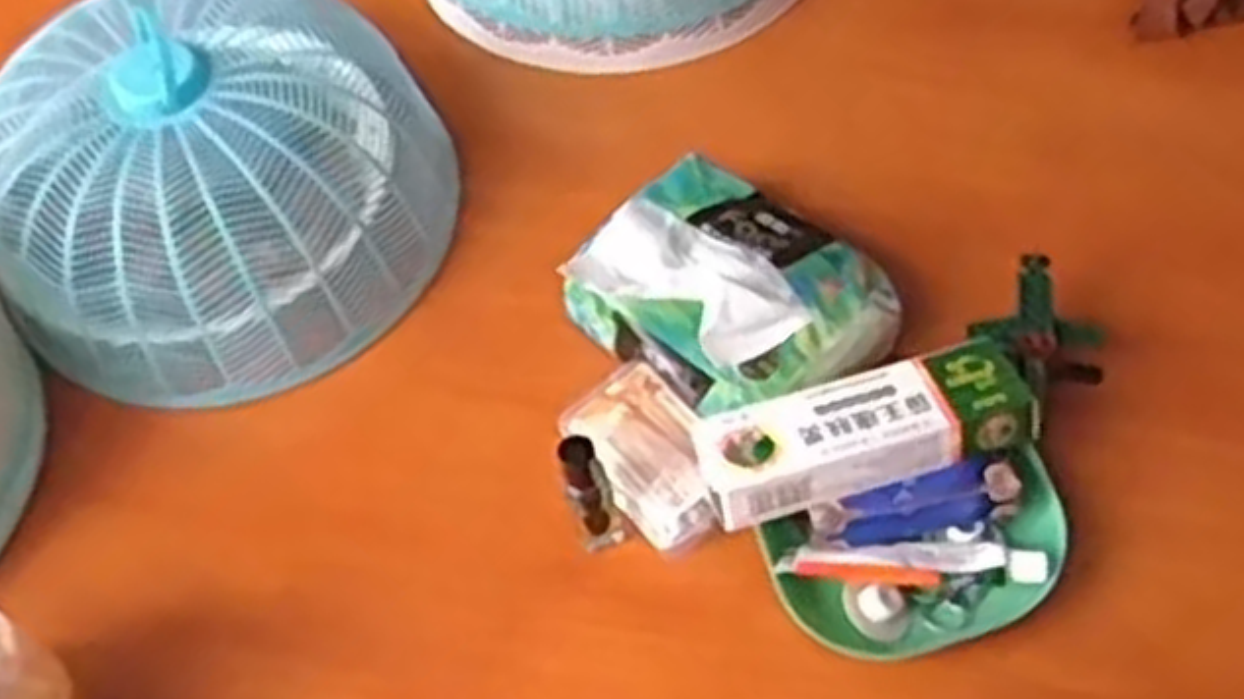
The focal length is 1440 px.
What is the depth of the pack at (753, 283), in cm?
68.2
